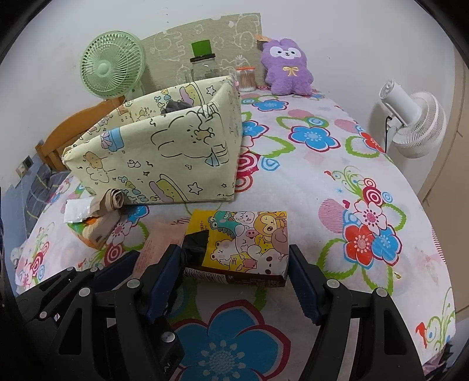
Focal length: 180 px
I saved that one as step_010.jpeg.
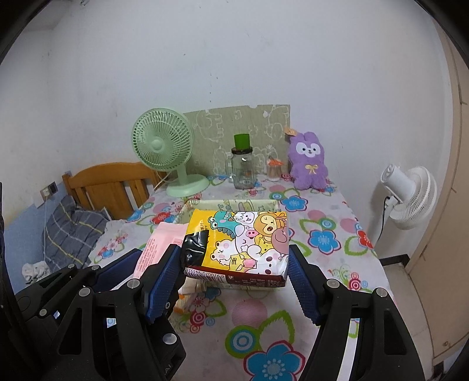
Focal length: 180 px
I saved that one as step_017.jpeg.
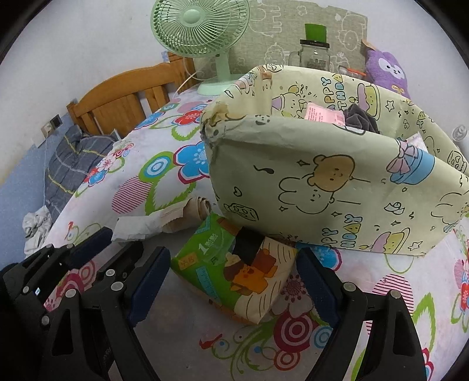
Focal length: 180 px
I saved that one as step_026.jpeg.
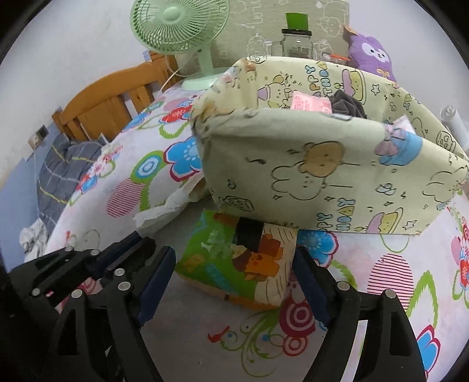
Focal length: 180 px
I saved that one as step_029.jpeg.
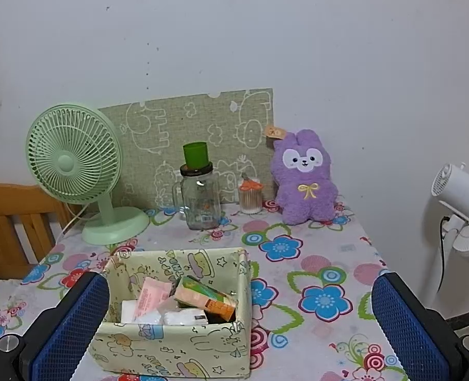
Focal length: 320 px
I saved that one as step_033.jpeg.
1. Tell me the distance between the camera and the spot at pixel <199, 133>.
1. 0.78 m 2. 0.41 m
1
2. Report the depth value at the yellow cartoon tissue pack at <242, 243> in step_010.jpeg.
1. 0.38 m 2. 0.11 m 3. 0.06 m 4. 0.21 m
2
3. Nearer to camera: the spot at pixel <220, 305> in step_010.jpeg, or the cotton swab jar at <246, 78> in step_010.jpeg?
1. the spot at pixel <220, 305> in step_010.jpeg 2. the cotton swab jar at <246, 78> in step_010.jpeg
1
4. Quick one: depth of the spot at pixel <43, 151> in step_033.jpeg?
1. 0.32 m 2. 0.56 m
2
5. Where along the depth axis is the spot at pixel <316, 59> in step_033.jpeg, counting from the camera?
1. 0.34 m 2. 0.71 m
2
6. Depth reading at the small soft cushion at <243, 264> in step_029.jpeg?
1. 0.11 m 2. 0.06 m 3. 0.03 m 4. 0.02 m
1
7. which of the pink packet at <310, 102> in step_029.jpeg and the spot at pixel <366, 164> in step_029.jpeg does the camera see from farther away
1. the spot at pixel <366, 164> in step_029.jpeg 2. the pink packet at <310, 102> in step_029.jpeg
2
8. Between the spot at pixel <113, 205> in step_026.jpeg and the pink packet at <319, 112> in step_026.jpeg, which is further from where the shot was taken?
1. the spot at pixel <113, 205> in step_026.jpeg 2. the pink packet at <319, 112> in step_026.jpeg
1
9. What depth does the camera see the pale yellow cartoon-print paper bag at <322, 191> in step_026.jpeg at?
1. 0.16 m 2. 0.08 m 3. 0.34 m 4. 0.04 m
2
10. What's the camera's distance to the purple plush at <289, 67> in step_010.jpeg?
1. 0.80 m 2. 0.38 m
2
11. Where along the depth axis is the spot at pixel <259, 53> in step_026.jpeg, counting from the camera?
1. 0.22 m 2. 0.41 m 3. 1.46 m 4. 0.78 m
2
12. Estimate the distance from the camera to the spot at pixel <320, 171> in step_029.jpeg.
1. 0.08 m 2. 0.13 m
1
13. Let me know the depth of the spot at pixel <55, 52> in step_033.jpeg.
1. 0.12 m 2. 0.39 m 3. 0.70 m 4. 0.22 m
3
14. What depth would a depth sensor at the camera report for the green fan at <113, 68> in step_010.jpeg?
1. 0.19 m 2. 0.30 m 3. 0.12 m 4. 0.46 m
2
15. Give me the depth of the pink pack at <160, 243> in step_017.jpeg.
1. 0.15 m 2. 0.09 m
1
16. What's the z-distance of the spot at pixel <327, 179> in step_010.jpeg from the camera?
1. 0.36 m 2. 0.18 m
2
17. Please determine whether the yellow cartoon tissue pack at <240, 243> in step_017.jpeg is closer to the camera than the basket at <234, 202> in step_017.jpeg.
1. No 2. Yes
2
